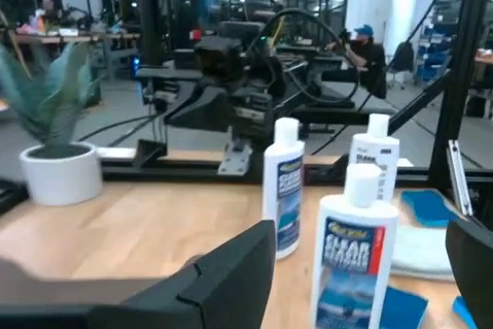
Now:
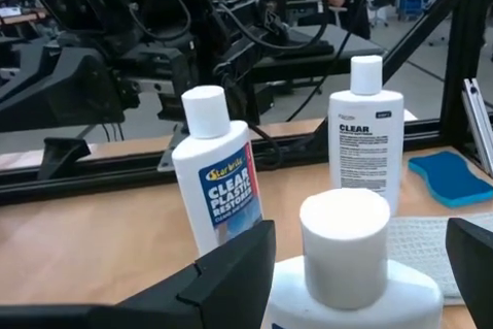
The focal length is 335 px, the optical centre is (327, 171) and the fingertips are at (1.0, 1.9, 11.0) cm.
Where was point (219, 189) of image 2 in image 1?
[285, 176]
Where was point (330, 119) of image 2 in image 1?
[351, 150]
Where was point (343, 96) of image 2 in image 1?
[361, 137]
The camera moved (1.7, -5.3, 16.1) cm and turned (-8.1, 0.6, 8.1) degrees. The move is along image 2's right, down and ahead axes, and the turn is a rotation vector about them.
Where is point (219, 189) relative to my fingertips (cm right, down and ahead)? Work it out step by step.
In image 1: (285, 176)
Lens distortion: small
Corrected for the turn = (285, 176) rotated by (8.1, -0.6, -8.1) degrees = (279, 135)
Shift in x = 279 - 219 = 60 px
Pixels from centre = 279 - 327 = -48 px
Depth = (focal length × move right - pixels from centre × move ahead) / shift = (335 × 1.7 - (-48) × 16.1) / 60 = (569.5 - (-772.8)) / 60 = 1342.3 / 60 = 22.4 cm
Right of the camera = (x - centre x) × depth / focal length = (219 - 327) × 22.4 / 335 = -7.2 cm
Down from the camera = (y - centre y) × depth / focal length = (189 - 171) × 22.4 / 335 = 1.2 cm
Offset = (right, down, depth) - fingertips = (-7.2, 1.2, 22.4) - (1.0, 1.9, 11.0) = (-8.2, -0.7, 11.4) cm
Is that point where the fingertips would close? no
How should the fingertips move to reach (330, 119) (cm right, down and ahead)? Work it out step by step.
In image 1: (351, 150)
Lens distortion: small
Corrected for the turn = (351, 150) rotated by (8.1, -0.6, -8.1) degrees = (341, 99)
Shift in y = 99 - 119 = -20 px
Pixels from centre = 99 - 171 = -72 px
Depth = (focal length × move down - pixels from centre × move ahead) / shift = (335 × (-5.3) - (-72) × 16.1) / (-20) = (-1775.5 - (-1159.2)) / (-20) = -616.3 / (-20) = 30.8 cm
Right of the camera = (x - centre x) × depth / focal length = (330 - 327) × 30.8 / 335 = 0.3 cm
Down from the camera = (y - centre y) × depth / focal length = (119 - 171) × 30.8 / 335 = -4.8 cm
Offset = (right, down, depth) - fingertips = (0.3, -4.8, 30.8) - (1.0, 1.9, 11.0) = (-0.7, -6.7, 19.8) cm
Is that point where the fingertips would close? no
